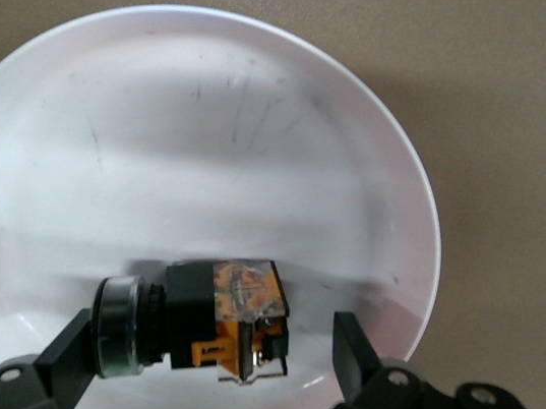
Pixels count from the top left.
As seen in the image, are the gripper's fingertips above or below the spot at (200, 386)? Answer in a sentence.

In the image, the gripper's fingertips are above the spot at (200, 386).

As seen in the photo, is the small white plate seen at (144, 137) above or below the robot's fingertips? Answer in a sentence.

The small white plate seen at (144, 137) appears above the robot's fingertips in the photo.

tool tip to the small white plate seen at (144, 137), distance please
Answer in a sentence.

The distance from the fingertips to the small white plate is 0.081 metres.

